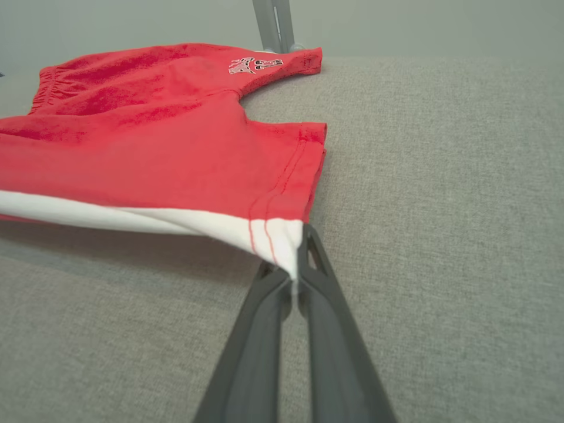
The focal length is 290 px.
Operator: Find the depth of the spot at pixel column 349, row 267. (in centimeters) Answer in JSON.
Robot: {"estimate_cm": 15.9}
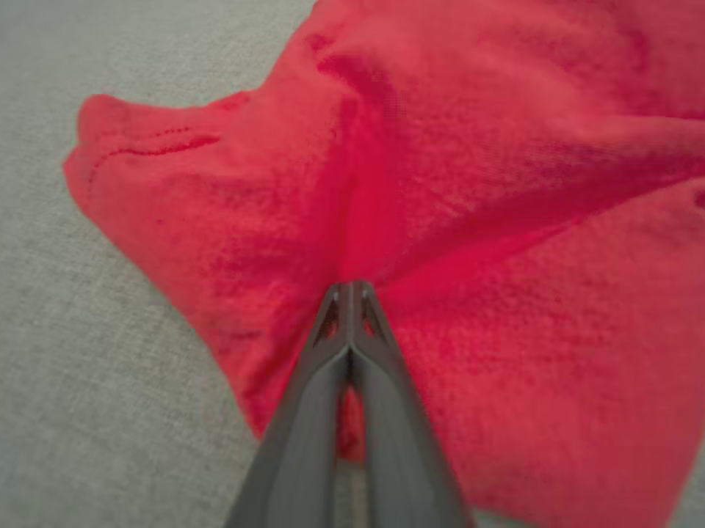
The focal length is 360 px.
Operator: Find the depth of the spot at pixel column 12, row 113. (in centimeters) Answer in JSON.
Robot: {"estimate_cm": 16.8}
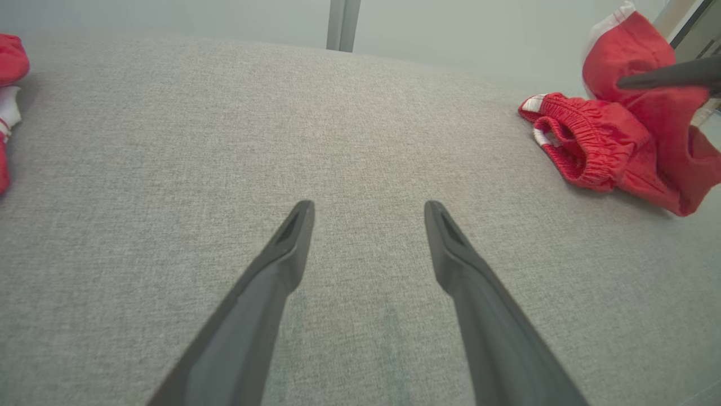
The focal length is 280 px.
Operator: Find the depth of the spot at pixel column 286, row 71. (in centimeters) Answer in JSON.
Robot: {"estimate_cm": 29.2}
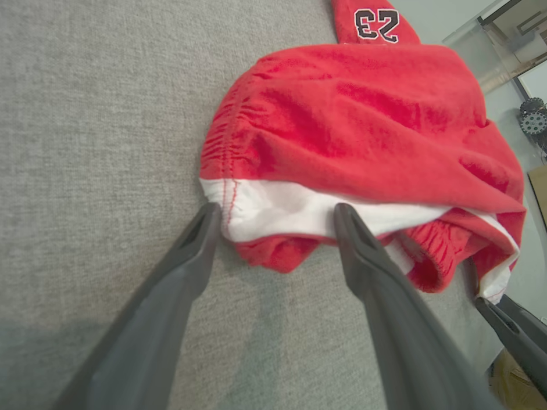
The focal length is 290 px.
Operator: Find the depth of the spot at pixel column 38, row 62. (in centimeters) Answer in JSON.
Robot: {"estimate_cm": 9.5}
